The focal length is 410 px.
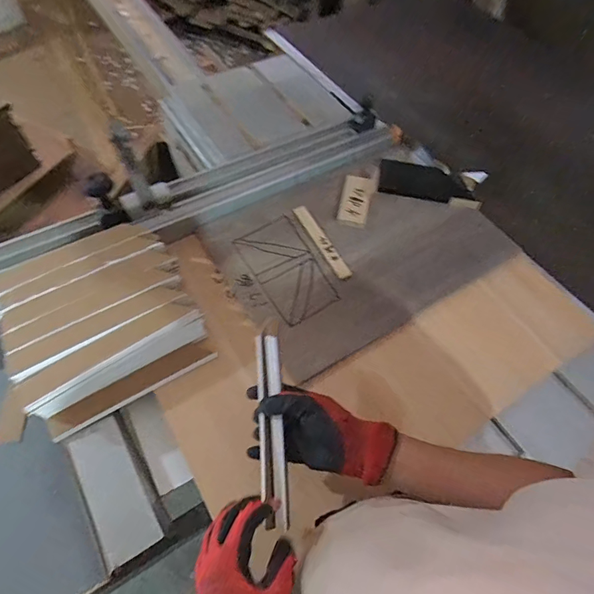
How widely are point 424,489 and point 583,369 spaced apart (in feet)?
1.349

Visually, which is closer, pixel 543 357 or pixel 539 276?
pixel 543 357

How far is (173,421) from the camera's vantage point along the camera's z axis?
606 mm

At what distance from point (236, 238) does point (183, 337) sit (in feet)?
0.768

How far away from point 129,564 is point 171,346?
0.287 metres

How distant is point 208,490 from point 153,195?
1.557 feet

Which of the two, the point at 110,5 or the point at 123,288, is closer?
the point at 123,288

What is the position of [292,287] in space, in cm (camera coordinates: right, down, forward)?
(-0.9, -1.7, 70.8)

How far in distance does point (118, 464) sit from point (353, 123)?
2.542ft

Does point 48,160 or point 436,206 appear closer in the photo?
point 436,206

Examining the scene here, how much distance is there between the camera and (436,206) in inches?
31.79

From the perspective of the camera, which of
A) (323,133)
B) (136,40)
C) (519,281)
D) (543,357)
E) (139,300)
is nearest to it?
(139,300)

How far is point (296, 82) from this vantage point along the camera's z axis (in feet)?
3.639

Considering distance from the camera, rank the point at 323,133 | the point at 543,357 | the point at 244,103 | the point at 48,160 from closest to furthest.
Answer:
the point at 543,357 → the point at 323,133 → the point at 244,103 → the point at 48,160

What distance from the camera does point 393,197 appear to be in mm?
833

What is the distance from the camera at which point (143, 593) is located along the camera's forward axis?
1.132m

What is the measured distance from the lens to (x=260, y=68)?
1.136 metres

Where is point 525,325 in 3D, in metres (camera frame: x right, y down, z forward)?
(0.391, 0.049, 0.705)

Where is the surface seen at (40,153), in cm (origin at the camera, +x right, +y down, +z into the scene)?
(-114.2, -63.7, 183.2)

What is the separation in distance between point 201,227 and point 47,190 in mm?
1532

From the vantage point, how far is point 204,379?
649 mm

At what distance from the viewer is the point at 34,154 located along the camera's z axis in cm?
182.4

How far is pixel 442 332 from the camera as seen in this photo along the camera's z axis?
2.226 feet
